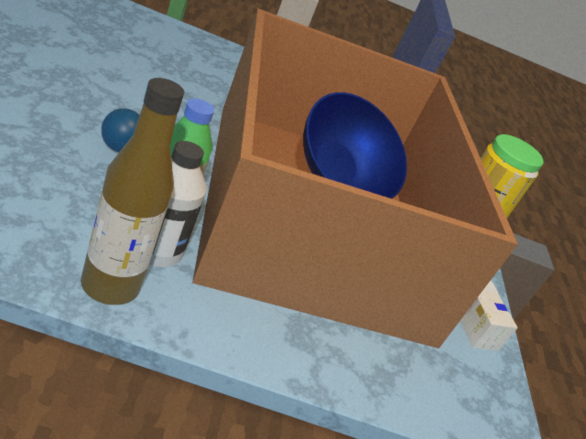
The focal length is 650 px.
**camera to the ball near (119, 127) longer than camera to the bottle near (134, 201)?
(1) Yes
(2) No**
(1) Yes

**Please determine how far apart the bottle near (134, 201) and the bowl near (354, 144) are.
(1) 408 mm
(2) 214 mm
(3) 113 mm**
(1) 408 mm

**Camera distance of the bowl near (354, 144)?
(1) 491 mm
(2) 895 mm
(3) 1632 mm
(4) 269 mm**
(2) 895 mm

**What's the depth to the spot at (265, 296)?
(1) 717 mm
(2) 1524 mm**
(1) 717 mm

